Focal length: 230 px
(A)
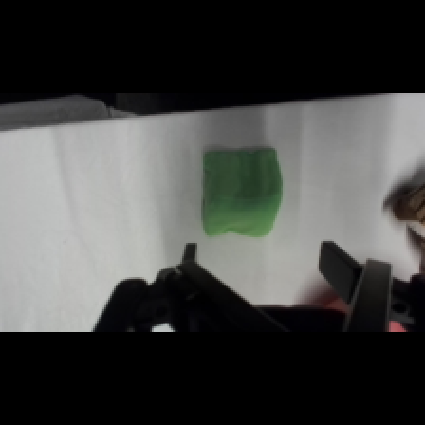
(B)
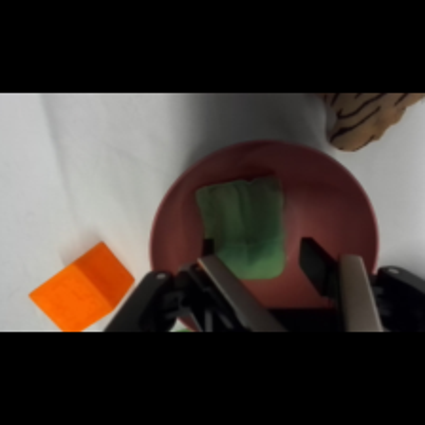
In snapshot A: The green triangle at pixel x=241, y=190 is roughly 7.7cm across.
